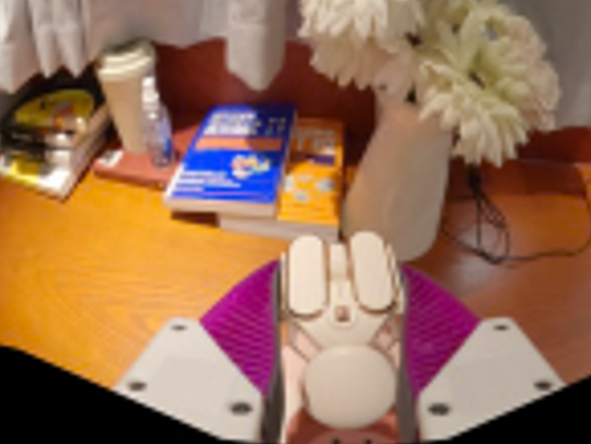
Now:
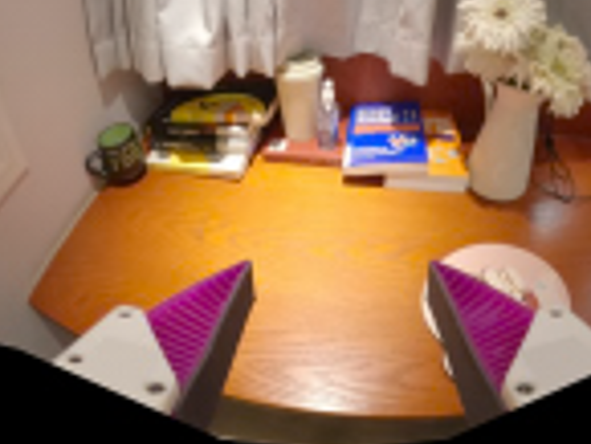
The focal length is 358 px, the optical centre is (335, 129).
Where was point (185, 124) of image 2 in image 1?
[24, 128]
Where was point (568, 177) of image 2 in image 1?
[502, 224]
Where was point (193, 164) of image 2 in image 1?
[27, 177]
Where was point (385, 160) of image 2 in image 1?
[215, 193]
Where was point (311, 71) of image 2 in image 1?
[130, 66]
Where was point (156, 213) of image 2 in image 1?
out of view
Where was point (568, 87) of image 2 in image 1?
[498, 109]
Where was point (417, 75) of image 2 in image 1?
[250, 72]
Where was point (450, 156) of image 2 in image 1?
[318, 190]
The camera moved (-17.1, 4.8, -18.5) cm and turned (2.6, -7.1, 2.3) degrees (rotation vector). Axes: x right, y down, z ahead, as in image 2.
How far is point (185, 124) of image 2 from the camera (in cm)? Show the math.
In image 1: (24, 128)
Lens distortion: too large to triangulate
Depth ≈ 66.6 cm
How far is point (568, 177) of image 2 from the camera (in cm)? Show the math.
In image 1: (502, 224)
Lens distortion: too large to triangulate
Depth ≈ 62.6 cm
